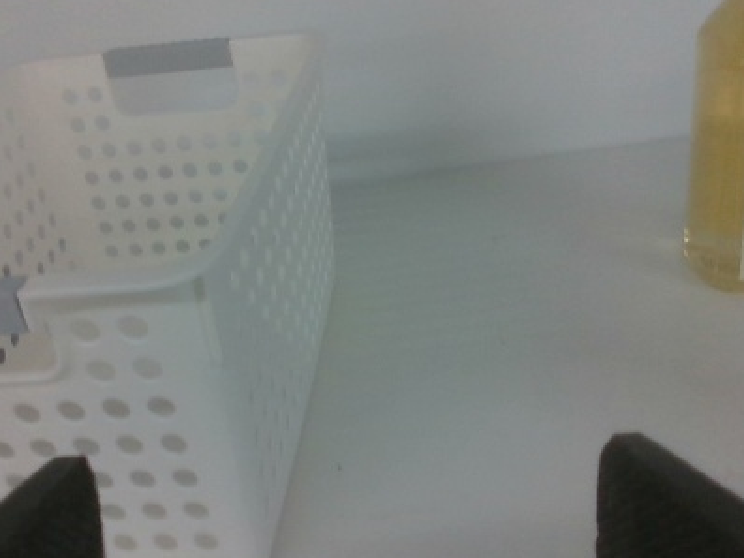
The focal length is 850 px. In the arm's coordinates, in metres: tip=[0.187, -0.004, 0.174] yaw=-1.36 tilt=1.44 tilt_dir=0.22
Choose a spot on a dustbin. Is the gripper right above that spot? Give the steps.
Dustbin: pixel (106, 327)
Going straight down, the gripper lands: below the picture
Error right in the picture ≈ -0.072 m
Error up in the picture ≈ 0.120 m
Picture right, in the arm's axes = (cos(yaw), sin(yaw)) = (cos(-1.36), sin(-1.36)) = (0.209, -0.978)
Picture up, in the arm's axes = (-sin(yaw), cos(yaw)) = (0.978, 0.209)
Move = error right × picture right + error up × picture up = -0.072 × (0.209, -0.978) + 0.120 × (0.978, 0.209) = (0.102, 0.095) m
Target = tip + move = (0.187, -0.004) + (0.102, 0.095) = (0.289, 0.091) m
Distance to move = √(0.102² + 0.095²) = 0.139 m
Lined up (within 0.02 m)? 0.139 ≥ 0.02, so no
